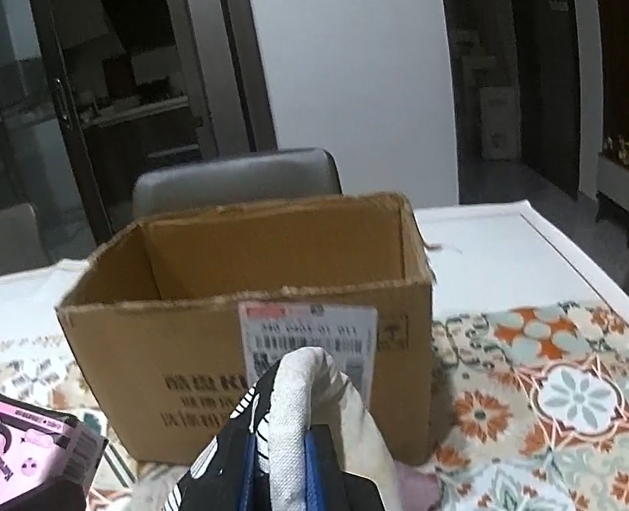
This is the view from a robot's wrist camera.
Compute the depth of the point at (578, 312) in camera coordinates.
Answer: 17.2 inches
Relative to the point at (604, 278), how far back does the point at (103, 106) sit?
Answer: 118.3 inches
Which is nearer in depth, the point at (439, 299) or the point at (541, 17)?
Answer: The point at (439, 299)
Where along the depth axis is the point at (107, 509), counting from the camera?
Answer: 11.3 inches
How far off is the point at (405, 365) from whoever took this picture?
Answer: 10.1 inches
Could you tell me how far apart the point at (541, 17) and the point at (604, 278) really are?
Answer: 116.7 inches
